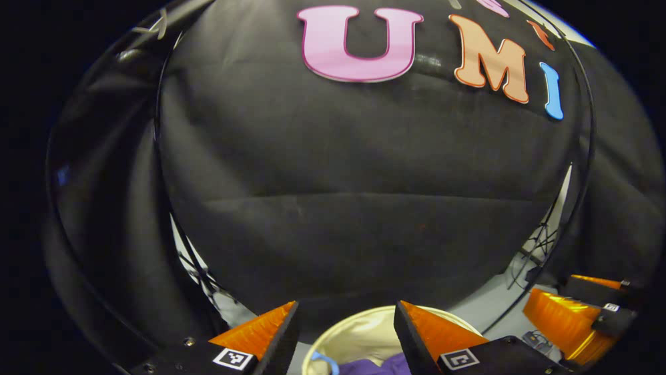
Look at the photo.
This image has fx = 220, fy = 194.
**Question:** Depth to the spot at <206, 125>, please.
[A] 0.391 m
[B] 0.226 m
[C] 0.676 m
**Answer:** A

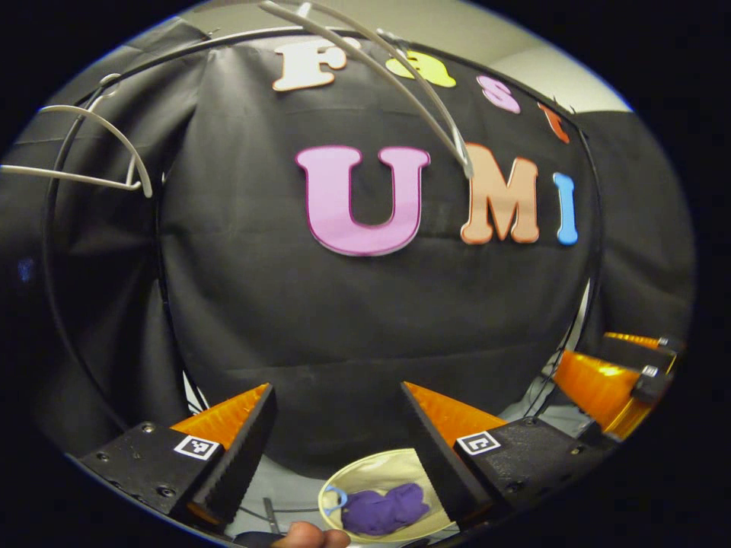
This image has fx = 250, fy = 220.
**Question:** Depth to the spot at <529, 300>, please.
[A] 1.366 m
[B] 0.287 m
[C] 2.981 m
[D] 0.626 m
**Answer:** D

